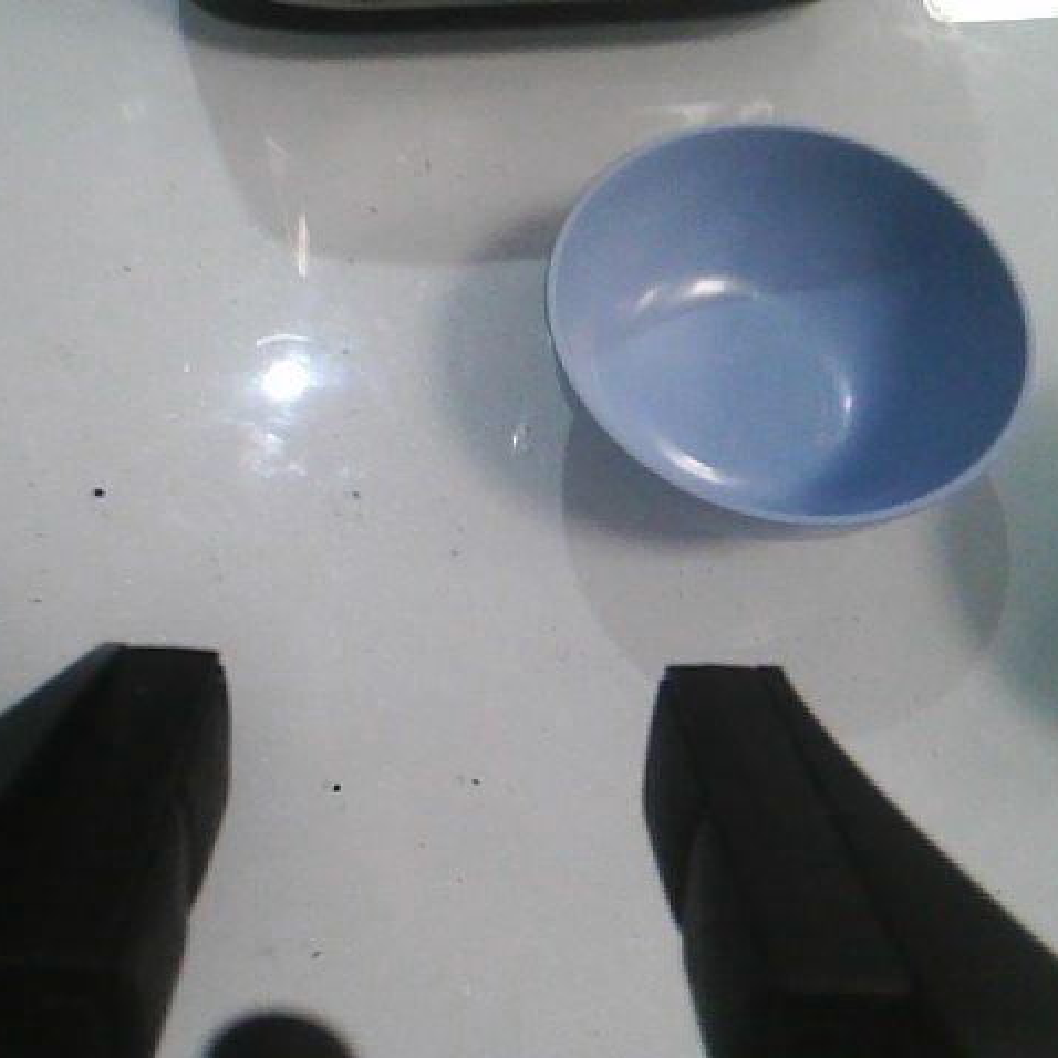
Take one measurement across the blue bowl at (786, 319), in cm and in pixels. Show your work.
Real size ≈ 13.2 cm
Edges: (571, 215), (1007, 433)
Size in pixels = √((1007 − 571)² + (433 − 215)²) = 487 px
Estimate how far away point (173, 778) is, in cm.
9.3
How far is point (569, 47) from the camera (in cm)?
42.0
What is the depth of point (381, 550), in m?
0.328
